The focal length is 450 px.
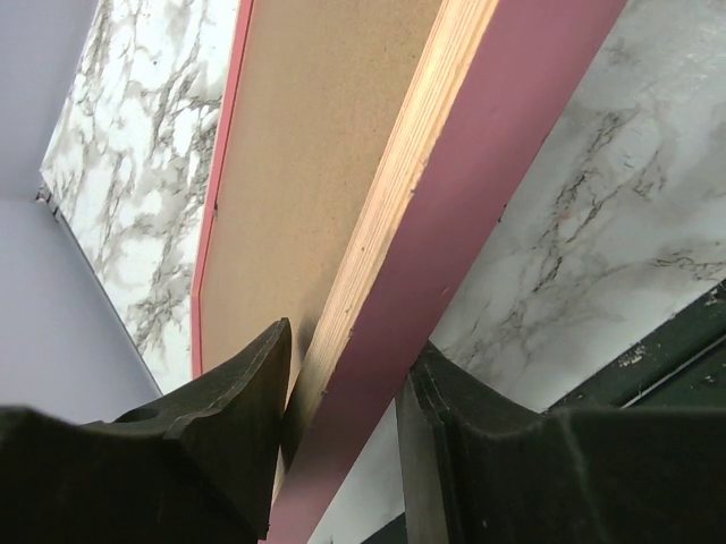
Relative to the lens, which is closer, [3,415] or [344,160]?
[3,415]

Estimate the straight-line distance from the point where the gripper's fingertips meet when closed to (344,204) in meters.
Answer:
0.043

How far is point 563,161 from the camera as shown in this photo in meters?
0.298

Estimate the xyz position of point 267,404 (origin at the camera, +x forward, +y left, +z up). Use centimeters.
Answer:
(10.5, 2.3, -3.0)

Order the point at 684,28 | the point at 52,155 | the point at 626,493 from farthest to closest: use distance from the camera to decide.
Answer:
the point at 52,155 > the point at 684,28 > the point at 626,493

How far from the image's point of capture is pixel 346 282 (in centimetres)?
9.8

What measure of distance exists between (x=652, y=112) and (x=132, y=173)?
21.93 inches

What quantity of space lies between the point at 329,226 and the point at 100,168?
0.591 m

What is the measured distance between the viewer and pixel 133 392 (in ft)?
1.935

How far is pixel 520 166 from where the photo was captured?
80 mm

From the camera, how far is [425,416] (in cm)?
8.1

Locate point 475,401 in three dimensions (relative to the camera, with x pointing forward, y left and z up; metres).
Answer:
(0.081, -0.020, -0.023)

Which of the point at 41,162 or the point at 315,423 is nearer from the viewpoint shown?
the point at 315,423

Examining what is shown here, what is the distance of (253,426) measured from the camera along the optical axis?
0.301ft

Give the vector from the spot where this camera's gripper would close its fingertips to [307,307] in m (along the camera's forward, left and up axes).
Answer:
(0.002, 0.013, 0.008)

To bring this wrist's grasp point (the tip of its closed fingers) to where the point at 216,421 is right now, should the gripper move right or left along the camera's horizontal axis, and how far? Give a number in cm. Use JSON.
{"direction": "left", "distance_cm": 1.8}

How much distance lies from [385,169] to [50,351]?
0.639 m

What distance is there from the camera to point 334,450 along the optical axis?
120mm

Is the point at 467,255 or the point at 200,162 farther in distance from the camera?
the point at 200,162

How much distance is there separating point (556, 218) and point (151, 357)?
501 mm

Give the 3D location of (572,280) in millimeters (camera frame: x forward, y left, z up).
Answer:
(300, -140, -2)

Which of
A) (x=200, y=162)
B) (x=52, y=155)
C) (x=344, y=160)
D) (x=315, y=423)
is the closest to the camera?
(x=315, y=423)

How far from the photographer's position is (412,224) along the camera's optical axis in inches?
3.22

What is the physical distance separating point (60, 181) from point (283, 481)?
2.357ft

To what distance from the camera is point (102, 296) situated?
0.658 metres

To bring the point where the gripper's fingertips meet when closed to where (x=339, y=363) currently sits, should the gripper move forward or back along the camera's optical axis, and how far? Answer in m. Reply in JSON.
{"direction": "back", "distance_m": 0.049}

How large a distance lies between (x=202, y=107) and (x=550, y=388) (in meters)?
0.442
